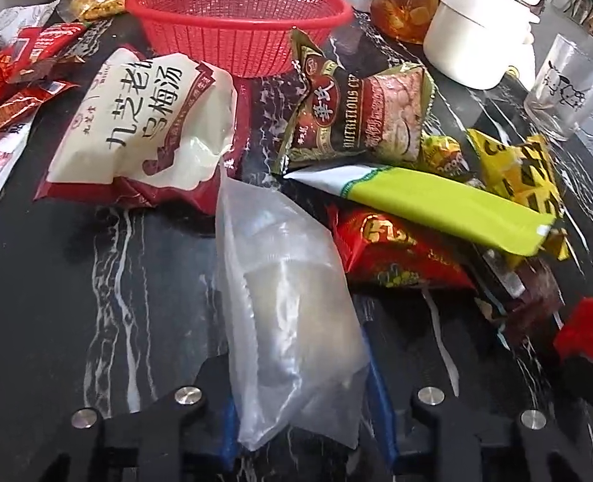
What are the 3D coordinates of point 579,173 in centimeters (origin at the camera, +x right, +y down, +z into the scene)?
(31.0, -7.4, 28.7)

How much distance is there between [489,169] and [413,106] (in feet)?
0.182

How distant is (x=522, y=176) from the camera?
0.469ft

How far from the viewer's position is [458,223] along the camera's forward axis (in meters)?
0.118

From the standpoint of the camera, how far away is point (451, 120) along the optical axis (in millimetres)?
270

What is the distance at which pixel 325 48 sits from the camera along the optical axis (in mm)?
304

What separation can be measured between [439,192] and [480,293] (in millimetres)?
62

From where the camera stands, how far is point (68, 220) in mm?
150

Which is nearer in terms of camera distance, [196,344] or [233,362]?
[233,362]

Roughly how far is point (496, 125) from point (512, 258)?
0.681 feet

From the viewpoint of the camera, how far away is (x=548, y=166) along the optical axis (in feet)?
0.490

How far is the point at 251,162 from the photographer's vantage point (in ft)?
0.635

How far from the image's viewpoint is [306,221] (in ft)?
0.355

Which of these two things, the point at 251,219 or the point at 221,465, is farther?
the point at 251,219

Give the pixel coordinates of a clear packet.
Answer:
[289,309]

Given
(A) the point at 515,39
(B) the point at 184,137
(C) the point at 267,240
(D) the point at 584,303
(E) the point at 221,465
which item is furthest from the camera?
(A) the point at 515,39

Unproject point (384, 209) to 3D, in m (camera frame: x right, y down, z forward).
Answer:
(0.036, -0.013, 0.141)

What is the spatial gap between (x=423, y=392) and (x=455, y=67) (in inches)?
13.48
